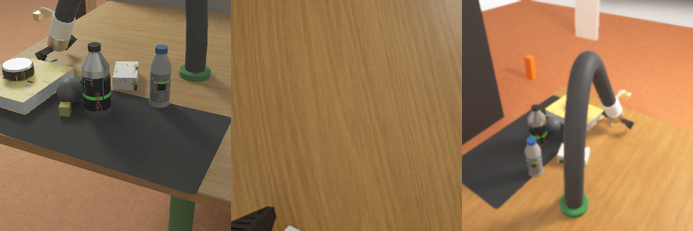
[INFO] the spot at (250, 68) camera range: 140 millimeters.
[INFO] direct distance the spot at (347, 44)–the spot at (259, 106): 50 millimeters.
[INFO] viewer distance to the spot at (449, 196): 121 millimeters.
[INFO] range to the spot at (259, 106): 136 millimeters.
[INFO] the spot at (347, 44) distance from viewpoint: 137 millimeters.
